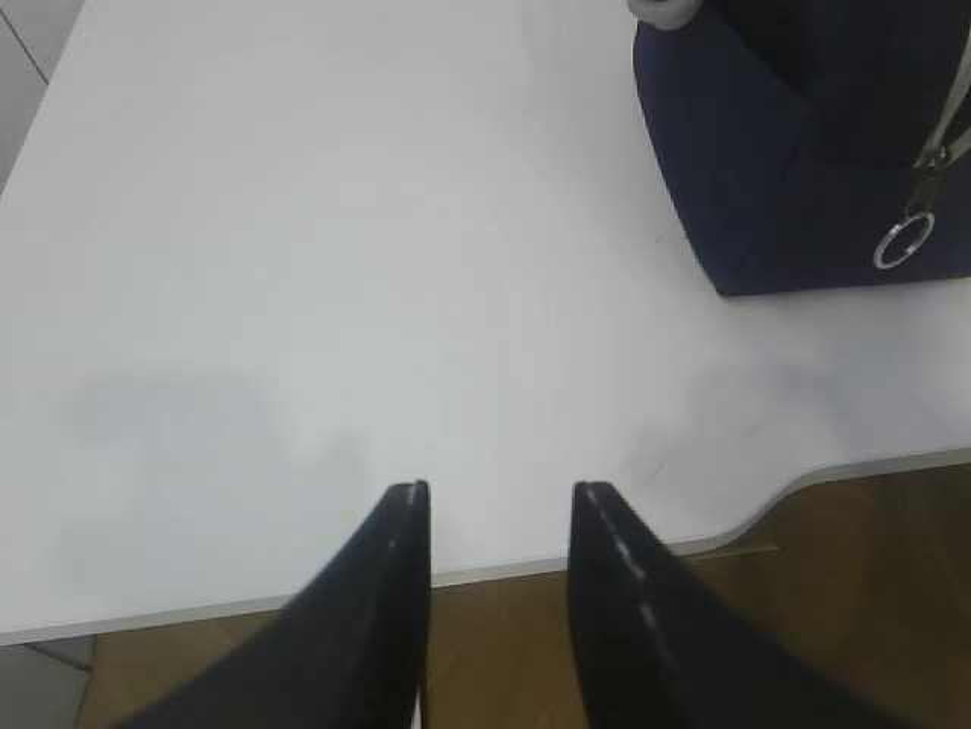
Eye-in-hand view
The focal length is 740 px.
**Question:** Relative to where the hand is now, is the zipper at (938, 155) left or right? Answer in JSON.
**Answer:** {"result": "right"}

**Question:** Relative to where the hand is now, is the bag at (810, 120) left or right? Answer in JSON.
**Answer:** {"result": "right"}

**Question:** How far is the bag at (810, 120) displaced vertically from the end effector's aim, in the end effector frame? Measure in millimeters. Roughly is fine. Answer in JSON. Use signs: + is up.
**Answer:** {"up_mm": 47}

**Question:** Looking at the wrist camera feed, what's the up/down separation between the zipper at (938, 155) and the gripper's pointing line? Measure in millimeters. Roughly is fine. Answer in JSON. Count up as positive.
**Answer:** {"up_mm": 35}

